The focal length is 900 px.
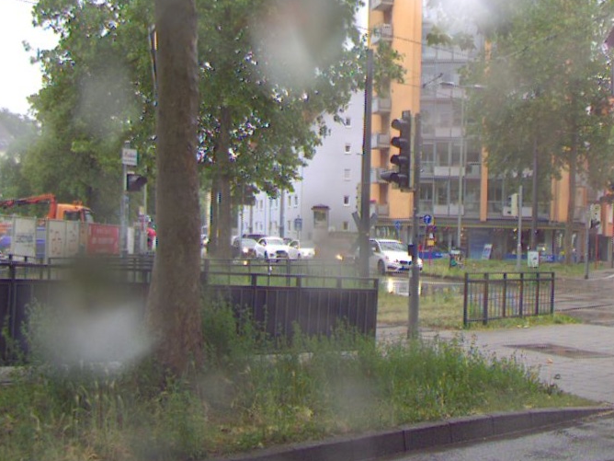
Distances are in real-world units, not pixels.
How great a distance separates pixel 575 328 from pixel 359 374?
8.39 meters

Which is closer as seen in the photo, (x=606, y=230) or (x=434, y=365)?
(x=434, y=365)

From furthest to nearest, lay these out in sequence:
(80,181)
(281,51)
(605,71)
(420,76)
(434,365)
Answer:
(420,76)
(80,181)
(281,51)
(605,71)
(434,365)

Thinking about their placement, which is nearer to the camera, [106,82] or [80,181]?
[106,82]

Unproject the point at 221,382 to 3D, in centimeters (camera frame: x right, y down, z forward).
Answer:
(-66, 112, 692)

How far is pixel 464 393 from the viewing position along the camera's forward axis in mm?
8074

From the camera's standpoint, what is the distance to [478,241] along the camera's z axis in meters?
68.4

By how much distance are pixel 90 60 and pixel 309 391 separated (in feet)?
75.1

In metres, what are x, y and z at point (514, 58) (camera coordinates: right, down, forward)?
(11.22, -8.93, 49.38)

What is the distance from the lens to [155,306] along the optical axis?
695 centimetres

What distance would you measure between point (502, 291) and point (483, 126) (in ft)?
133

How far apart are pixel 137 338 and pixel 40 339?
0.80 meters

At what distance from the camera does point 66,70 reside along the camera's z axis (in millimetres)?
28324

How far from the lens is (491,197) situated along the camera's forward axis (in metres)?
67.2

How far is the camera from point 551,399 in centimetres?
809

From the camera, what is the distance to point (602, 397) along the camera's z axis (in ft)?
28.1

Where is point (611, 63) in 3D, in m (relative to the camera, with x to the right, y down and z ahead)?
(3.67, -1.94, 11.03)

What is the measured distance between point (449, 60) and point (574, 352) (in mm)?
57271

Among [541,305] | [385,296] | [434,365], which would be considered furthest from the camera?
[385,296]

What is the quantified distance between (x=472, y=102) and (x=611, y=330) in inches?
1624

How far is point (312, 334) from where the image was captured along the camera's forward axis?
28.2 feet

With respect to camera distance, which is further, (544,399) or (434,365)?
(434,365)

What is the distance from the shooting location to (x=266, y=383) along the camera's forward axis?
691 centimetres
